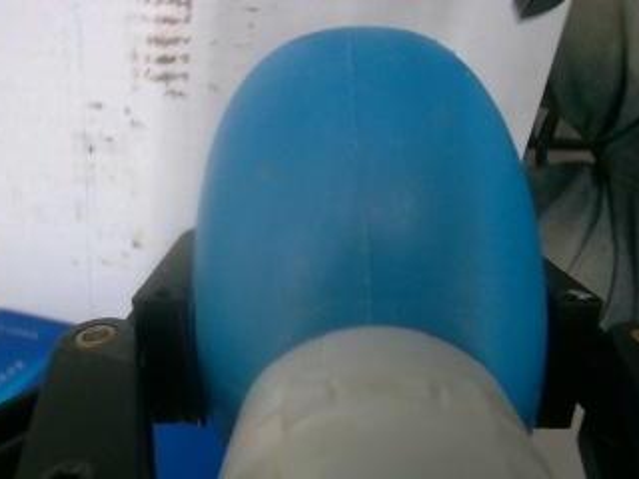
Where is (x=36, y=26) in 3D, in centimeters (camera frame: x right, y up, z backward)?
(-19.0, 14.3, -28.1)

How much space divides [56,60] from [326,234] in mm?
307

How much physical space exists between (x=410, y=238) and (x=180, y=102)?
261mm

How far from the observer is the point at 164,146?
0.983 feet

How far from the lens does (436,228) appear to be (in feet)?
0.232

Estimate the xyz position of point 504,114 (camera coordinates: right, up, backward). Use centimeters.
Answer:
(11.5, 7.8, -27.4)

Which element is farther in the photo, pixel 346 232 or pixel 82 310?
pixel 82 310

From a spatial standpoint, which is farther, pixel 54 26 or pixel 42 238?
pixel 42 238

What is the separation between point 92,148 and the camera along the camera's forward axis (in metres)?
0.305

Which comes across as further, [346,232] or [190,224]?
[190,224]

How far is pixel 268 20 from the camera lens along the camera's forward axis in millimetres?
268

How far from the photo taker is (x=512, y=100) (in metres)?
0.270

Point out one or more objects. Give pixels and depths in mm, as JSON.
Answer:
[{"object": "bottle", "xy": [368, 230], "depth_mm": 70}]

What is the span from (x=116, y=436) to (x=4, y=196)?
13.95 inches

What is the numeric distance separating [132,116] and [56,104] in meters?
0.057

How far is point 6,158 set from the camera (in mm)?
313

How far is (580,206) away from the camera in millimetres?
425

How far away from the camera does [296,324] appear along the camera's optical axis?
2.67 inches
